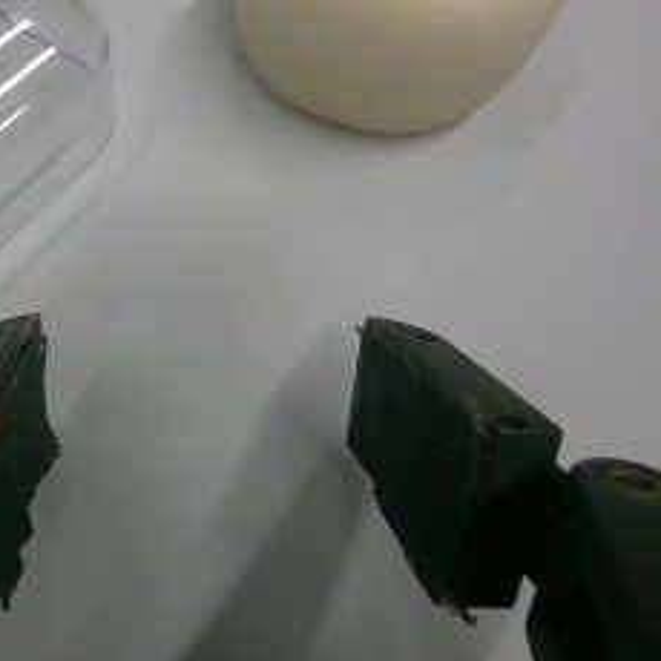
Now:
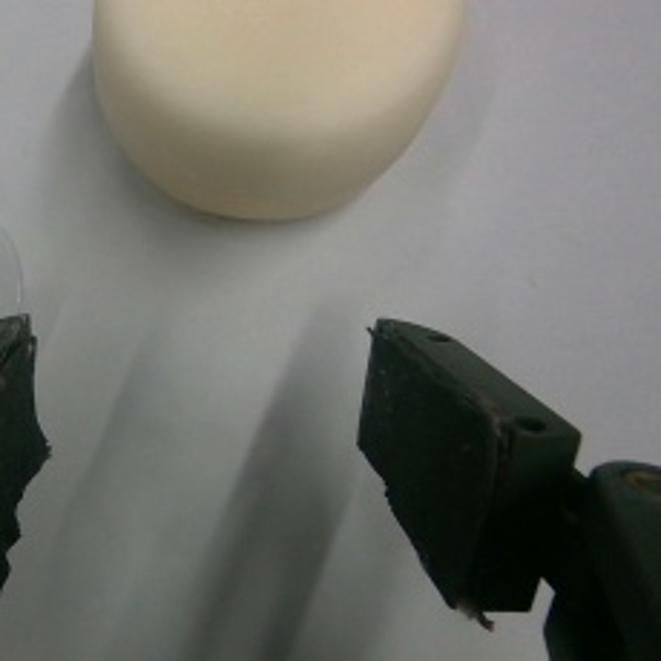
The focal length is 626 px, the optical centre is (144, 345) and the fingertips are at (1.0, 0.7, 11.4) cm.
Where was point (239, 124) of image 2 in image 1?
out of view
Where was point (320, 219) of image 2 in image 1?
[421, 139]
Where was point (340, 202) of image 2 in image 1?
[444, 124]
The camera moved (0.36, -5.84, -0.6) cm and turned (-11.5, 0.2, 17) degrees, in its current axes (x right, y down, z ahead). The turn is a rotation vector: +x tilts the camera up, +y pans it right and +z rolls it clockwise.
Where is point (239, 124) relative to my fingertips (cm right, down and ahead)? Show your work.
In image 1: out of view, so can't triangulate
Depth by eye ~ 9.8 cm
Right of the camera = (x - centre x) * depth / focal length = (239 - 144) * 9.8 / 626 = 1.5 cm
Down from the camera = (y - centre y) * depth / focal length = (124 - 345) * 9.8 / 626 = -3.5 cm
Offset = (right, down, depth) - fingertips = (1.5, -3.5, 9.8) - (1.0, 0.7, 11.4) = (0.5, -4.2, -1.6) cm
Between the fingers? no
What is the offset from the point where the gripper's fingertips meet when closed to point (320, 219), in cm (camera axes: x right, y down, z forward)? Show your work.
In image 1: (421, 139)
Lens distortion: small
With the camera's turn undone = (421, 139) rotated by (11.5, -0.2, -17) degrees = (348, -93)
Disparity in y = -93 - 219 = -312 px
Pixels from centre = -93 - 345 = -438 px
Depth = (focal length * move down - pixels from centre * move ahead) / disparity = (626 * (-5.84) - (-438) * (-0.6)) / (-312) = (-3655.84 - 262.8) / (-312) = -3918.64 / (-312) = 12.6 cm
Right of the camera = (x - centre x) * depth / focal length = (320 - 144) * 12.6 / 626 = 3.5 cm
Down from the camera = (y - centre y) * depth / focal length = (219 - 345) * 12.6 / 626 = -2.5 cm
Offset = (right, down, depth) - fingertips = (3.5, -2.5, 12.6) - (1.0, 0.7, 11.4) = (2.5, -3.2, 1.2) cm
Between the fingers? no
